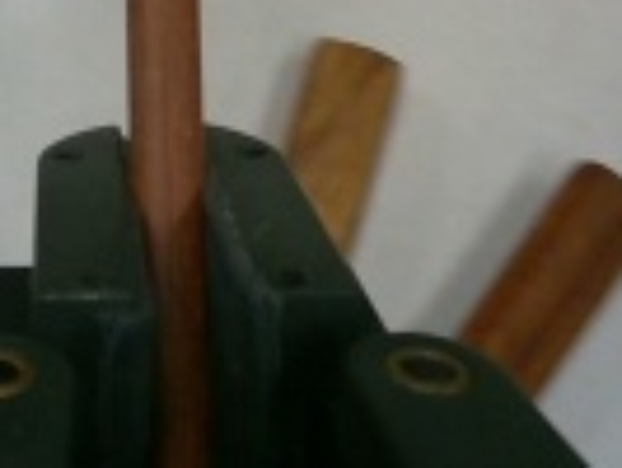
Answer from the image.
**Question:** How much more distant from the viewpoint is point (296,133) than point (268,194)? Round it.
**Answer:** Point (296,133) sits 8 centimeters further back.

